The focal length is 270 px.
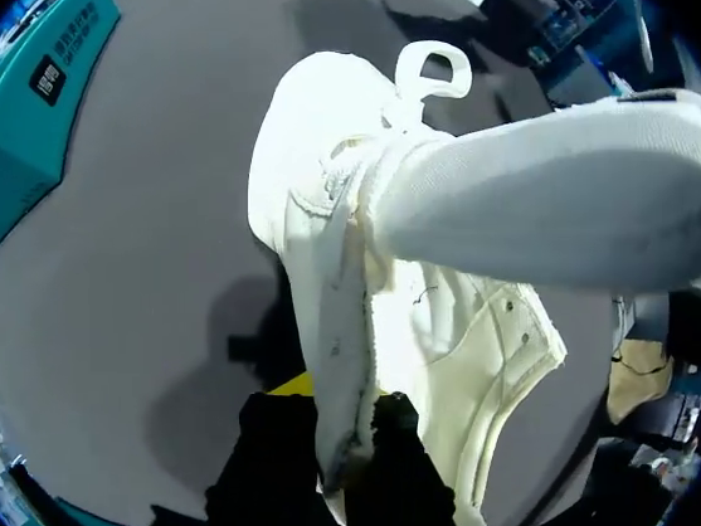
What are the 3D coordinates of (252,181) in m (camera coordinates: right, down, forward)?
(-0.067, -0.056, 0.168)

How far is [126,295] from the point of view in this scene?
0.147m

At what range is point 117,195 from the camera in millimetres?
151

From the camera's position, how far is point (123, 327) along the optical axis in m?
0.144

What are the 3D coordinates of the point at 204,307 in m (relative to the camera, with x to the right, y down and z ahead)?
(-0.098, 0.029, 0.158)

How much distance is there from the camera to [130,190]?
0.505ft

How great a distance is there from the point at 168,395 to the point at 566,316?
0.369 m

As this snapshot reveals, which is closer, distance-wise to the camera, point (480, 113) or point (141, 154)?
point (141, 154)

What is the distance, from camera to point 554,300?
20.3 centimetres

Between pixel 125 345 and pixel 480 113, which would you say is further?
pixel 480 113

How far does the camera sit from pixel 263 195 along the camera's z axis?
0.165 metres

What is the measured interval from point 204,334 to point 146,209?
105 millimetres

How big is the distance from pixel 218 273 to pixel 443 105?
23.6 centimetres

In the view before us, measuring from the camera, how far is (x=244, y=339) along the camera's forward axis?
160 millimetres

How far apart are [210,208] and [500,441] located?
1.045 feet

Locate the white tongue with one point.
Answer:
[553, 198]

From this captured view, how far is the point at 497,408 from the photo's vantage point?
156mm

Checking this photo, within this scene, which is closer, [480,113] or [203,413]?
[203,413]
